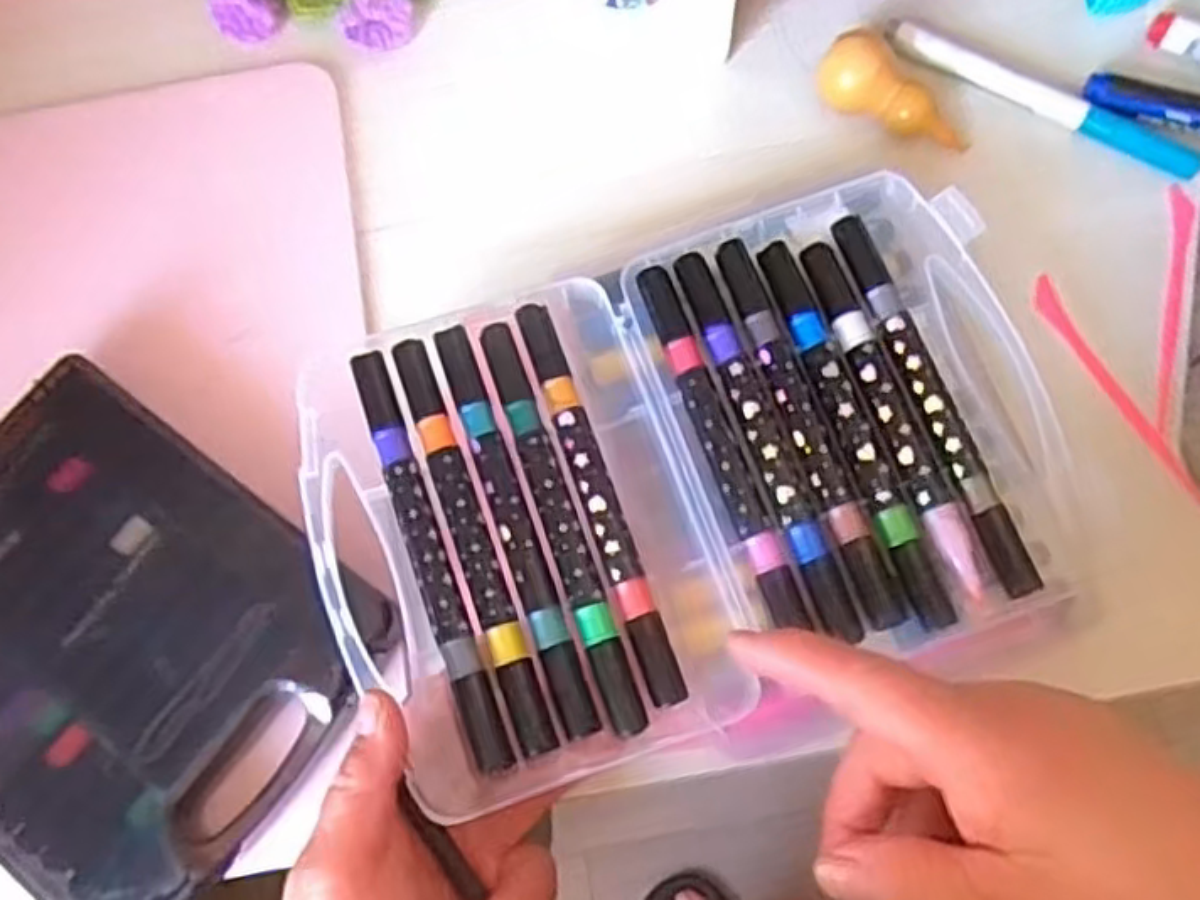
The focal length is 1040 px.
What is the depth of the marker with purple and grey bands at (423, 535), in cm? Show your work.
Opposite edges: (361, 353), (499, 773)
True span ≈ 14.8 cm
Apparent span = √((499 - 361)² + (773 - 353)²) = 442 px
Depth = focal length · true span / apparent span = 1040 · 14.8 / 442 = 34.8 cm
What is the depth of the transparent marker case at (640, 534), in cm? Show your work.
Opposite edges: (327, 619), (1045, 386)
True span ≈ 26.1 cm
Apparent span = √((1045 - 327)² + (619 - 386)²) = 755 px
Depth = focal length · true span / apparent span = 1040 · 26.1 / 755 = 36.0 cm
